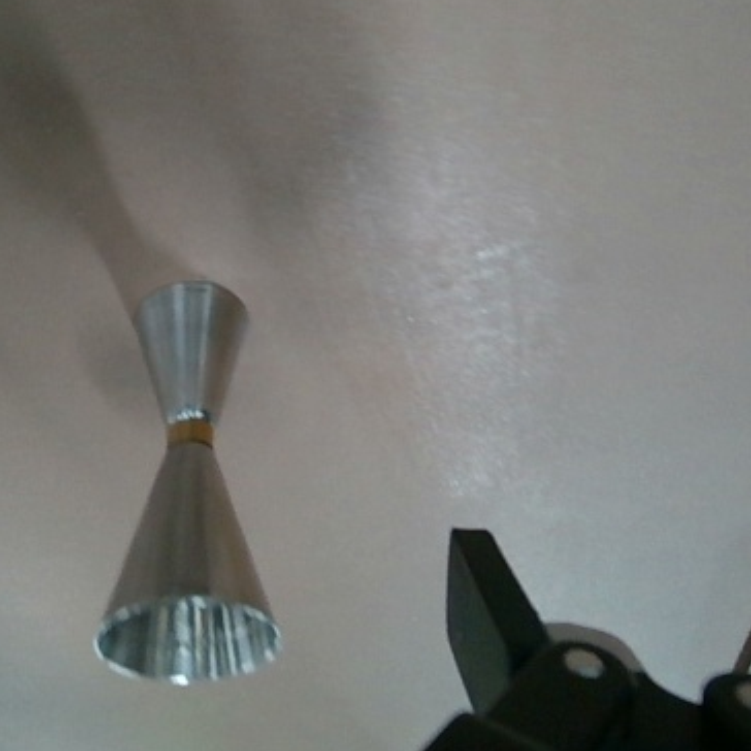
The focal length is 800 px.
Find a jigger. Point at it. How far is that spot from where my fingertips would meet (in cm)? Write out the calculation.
Where the fingertips would meet: at (212, 575), depth ≈ 16.4 cm
Jigger: at (188, 494), depth ≈ 22.1 cm
Ahead = object depth − fingertip depth = 22.1 − 16.4 = 5.7 cm
Right of the fingertips ≈ -1.0 cm
Down from the fingertips ≈ -0.1 cm
Straight-line distance = √(ahead² + right² + down²) = √(5.7² + (-1.0)² + (-0.1)²) = 5.8 cm
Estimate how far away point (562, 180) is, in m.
0.255
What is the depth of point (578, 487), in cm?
37.3
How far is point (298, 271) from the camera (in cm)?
27.4
